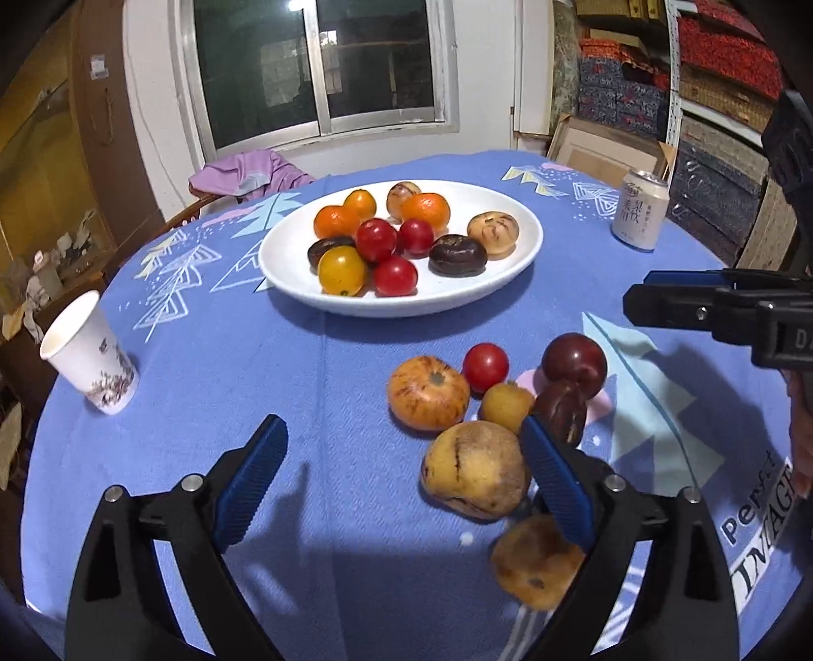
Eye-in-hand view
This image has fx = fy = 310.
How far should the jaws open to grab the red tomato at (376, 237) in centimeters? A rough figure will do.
3cm.
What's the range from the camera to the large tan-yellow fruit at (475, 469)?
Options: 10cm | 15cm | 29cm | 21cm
10cm
